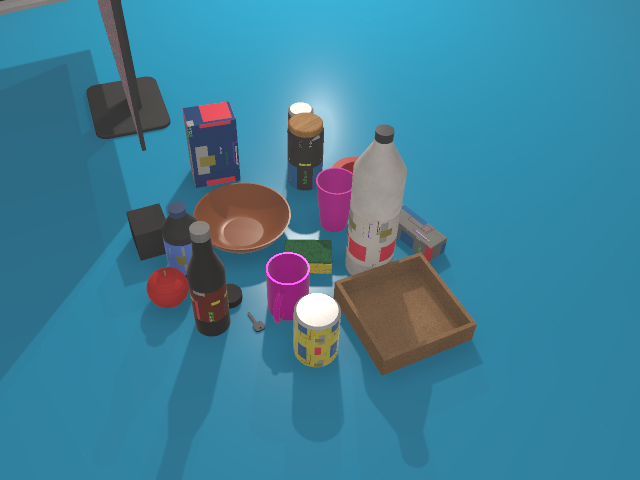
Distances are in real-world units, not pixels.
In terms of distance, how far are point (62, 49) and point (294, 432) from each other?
4.171 ft

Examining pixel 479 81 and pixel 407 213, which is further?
pixel 479 81

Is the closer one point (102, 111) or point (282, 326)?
point (282, 326)

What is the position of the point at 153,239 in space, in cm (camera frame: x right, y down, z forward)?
(-30.6, -0.1, 120.3)

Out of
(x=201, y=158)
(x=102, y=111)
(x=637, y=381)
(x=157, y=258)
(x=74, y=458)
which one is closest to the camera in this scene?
(x=74, y=458)

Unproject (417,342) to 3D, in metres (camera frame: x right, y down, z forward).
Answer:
(0.166, 0.174, 1.113)

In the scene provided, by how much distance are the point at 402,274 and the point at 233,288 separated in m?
0.312

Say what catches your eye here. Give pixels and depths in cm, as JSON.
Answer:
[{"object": "can", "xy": [316, 329], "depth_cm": 99.8}, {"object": "monitor", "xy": [112, 95], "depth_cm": 158.3}]

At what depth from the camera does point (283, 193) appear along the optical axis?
4.495 ft

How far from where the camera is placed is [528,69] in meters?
1.741

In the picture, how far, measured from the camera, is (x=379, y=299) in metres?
1.176

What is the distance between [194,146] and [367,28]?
0.807 m

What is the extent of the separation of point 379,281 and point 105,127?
2.449 ft

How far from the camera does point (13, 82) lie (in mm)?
1626

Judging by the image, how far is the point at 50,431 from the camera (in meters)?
0.984

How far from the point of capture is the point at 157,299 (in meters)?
1.113

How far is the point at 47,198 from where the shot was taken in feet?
4.390

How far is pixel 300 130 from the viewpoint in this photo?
1269mm
